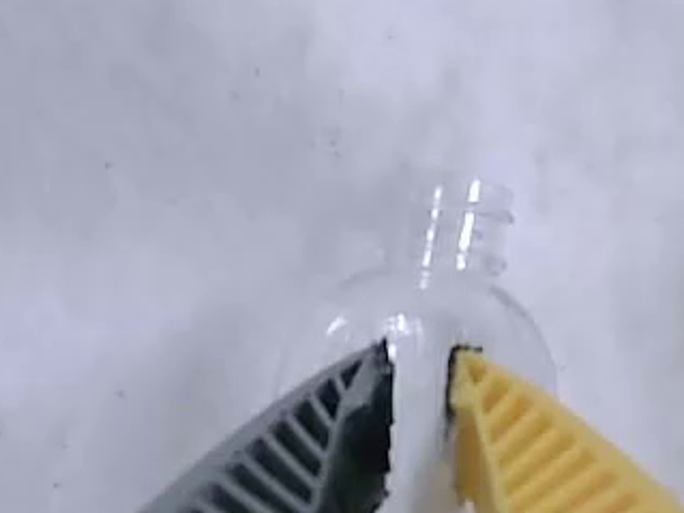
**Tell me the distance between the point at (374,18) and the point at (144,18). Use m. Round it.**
~0.04m

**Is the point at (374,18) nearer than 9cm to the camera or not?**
Nope.

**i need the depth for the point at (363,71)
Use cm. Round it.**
Around 15cm.

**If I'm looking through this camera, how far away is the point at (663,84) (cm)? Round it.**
Roughly 15cm from the viewpoint.

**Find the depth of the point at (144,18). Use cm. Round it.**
About 15cm from the camera.

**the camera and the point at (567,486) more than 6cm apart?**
Yep.

